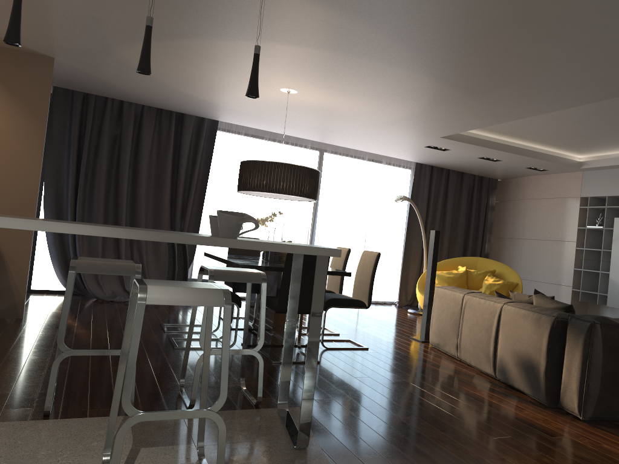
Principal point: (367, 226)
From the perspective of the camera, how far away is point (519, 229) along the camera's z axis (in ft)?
30.8

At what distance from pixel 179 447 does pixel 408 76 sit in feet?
11.0

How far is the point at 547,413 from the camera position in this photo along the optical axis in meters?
3.68

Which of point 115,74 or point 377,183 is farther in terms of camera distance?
point 377,183

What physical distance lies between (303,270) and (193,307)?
3.86 feet

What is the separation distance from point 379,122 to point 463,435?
4171 millimetres

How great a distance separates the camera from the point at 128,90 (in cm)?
608

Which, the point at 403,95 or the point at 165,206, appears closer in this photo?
the point at 403,95

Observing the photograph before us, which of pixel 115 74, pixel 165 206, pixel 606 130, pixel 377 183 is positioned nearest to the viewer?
pixel 115 74

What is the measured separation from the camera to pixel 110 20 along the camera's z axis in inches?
156

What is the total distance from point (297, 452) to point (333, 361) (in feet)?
6.59

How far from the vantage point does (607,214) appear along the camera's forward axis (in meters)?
7.83

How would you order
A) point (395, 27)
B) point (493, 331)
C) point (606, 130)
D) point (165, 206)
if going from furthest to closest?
1. point (165, 206)
2. point (606, 130)
3. point (493, 331)
4. point (395, 27)

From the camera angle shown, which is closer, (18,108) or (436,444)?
(436,444)

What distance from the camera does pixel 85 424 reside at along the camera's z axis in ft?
8.68

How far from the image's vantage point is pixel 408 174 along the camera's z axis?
9.59m

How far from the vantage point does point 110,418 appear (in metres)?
2.25

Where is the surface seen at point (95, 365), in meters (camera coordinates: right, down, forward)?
(-1.89, 0.97, 3.70)

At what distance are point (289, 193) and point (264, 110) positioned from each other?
1831 millimetres

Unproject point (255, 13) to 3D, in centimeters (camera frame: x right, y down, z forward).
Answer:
(-75, -143, 357)

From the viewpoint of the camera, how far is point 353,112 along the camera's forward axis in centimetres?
603

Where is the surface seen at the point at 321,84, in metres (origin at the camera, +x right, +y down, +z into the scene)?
(-0.44, -1.35, 5.05)

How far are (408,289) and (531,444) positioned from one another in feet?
20.4
